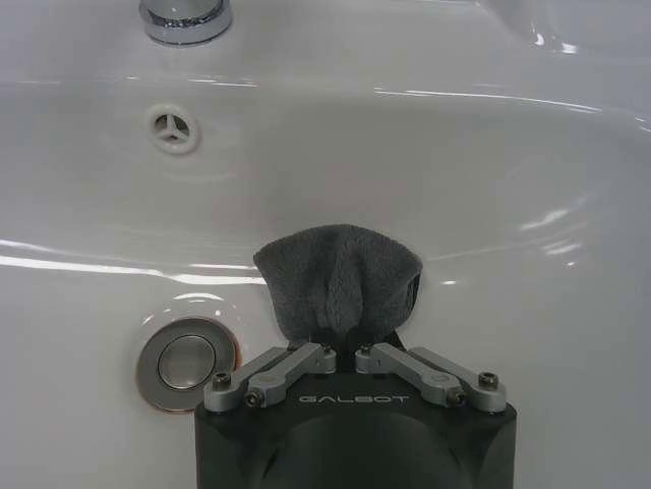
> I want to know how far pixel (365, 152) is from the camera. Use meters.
0.212 m
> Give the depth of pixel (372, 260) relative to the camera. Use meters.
0.191 m
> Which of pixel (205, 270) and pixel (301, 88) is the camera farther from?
Pixel (205, 270)
